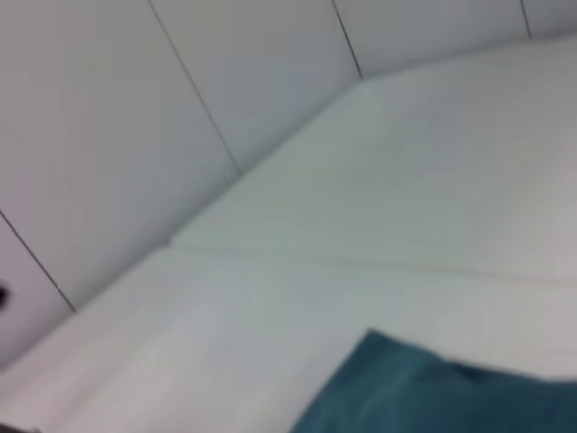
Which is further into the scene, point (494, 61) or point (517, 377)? Point (494, 61)
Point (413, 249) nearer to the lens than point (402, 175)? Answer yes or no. Yes
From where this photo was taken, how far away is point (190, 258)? Roughly 815 millimetres
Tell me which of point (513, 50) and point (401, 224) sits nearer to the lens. Point (401, 224)
